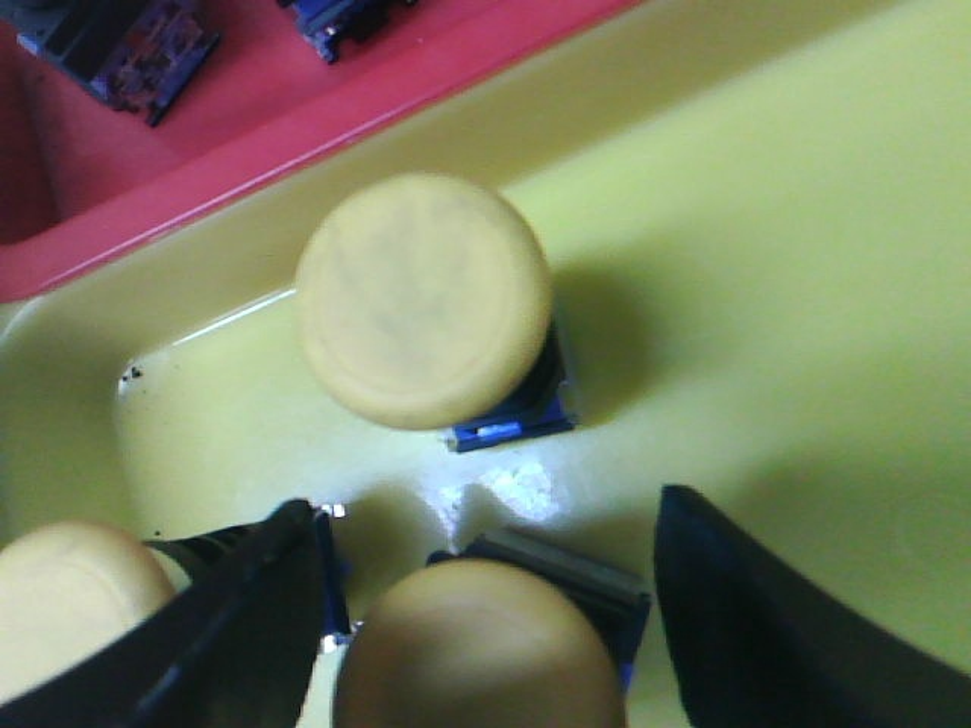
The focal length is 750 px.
- Which way does the yellow domed button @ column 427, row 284 need to move relative to the camera to reach the red tray @ column 96, row 182, farther or closer?
= farther
- Horizontally in the image, is the yellow domed button on the left or the right of the red tray @ column 96, row 182?
= right
